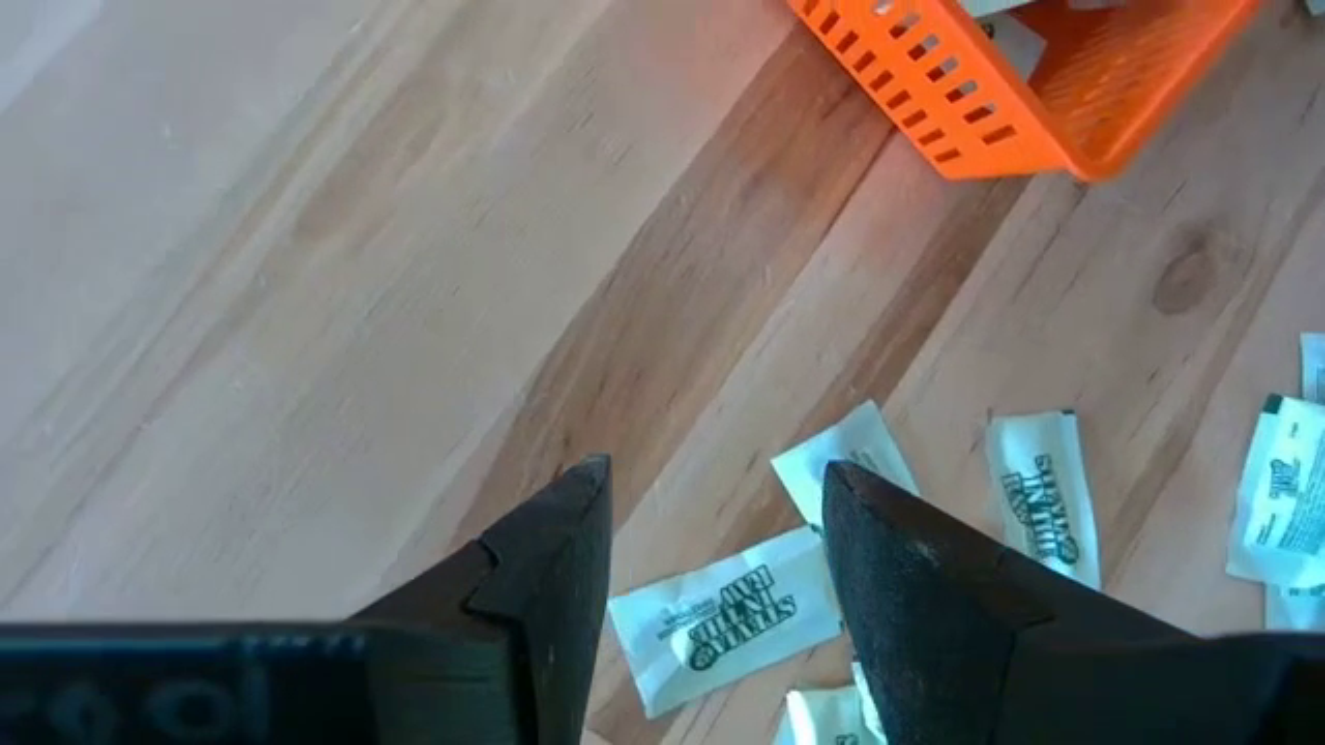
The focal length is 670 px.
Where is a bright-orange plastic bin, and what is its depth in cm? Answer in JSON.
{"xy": [990, 123], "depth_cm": 16.1}
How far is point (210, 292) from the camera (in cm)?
16.4
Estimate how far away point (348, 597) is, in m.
0.169
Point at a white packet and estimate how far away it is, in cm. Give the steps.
Location: (725, 619)
Opposite edges: (710, 566), (750, 672)
Apparent span = sqrt((750 - 710)^2 + (672 - 566)^2) = 113 px
Actual span ≈ 3.3 cm
Depth = focal length * actual span / apparent span = 670 * 3.3 / 113 = 19.6 cm
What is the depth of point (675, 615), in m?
0.185
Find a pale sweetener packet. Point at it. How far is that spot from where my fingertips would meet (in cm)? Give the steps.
Where the fingertips would meet: at (729, 497), depth ≈ 11.0 cm
Pale sweetener packet: at (1276, 537), depth ≈ 22.4 cm
Ahead = object depth - fingertip depth = 22.4 - 11.0 = 11.4 cm
Right of the fingertips ≈ 19.5 cm
Down from the fingertips ≈ 3.4 cm
Distance = sqrt(ahead^2 + right^2 + down^2) = sqrt(11.4^2 + 19.5^2 + 3.4^2) = 22.8 cm
